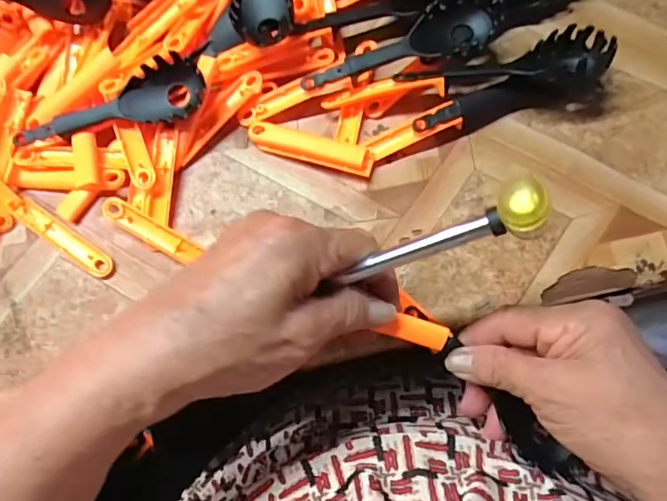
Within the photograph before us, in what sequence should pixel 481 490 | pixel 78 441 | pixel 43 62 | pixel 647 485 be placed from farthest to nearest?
pixel 43 62
pixel 481 490
pixel 647 485
pixel 78 441

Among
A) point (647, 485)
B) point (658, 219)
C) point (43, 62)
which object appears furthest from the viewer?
point (43, 62)

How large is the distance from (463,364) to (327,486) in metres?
0.097

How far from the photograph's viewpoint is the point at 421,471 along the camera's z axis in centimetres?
24.6

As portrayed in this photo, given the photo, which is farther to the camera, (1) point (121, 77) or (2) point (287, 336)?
(1) point (121, 77)

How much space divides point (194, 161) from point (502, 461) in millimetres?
251

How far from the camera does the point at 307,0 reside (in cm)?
31.9

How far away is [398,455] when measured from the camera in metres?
0.256

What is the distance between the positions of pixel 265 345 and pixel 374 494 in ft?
0.316

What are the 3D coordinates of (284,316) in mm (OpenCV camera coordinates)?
(-20, 27, 202)

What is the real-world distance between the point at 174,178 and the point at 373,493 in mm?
213

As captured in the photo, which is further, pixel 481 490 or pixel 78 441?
pixel 481 490

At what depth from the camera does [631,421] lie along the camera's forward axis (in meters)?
0.211

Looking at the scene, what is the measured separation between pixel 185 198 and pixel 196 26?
11.2 centimetres

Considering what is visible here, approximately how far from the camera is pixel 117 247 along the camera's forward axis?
0.991 ft

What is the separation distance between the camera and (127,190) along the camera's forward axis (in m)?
0.307

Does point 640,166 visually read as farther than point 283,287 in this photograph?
Yes

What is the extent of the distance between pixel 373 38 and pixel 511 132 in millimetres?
111

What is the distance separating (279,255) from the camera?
0.201m

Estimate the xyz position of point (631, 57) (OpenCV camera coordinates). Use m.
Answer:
(0.193, -0.124, 0.315)

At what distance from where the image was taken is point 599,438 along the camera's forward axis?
21.7 cm

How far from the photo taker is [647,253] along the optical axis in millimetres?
289

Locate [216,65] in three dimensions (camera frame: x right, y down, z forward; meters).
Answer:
(-0.074, -0.117, 0.309)
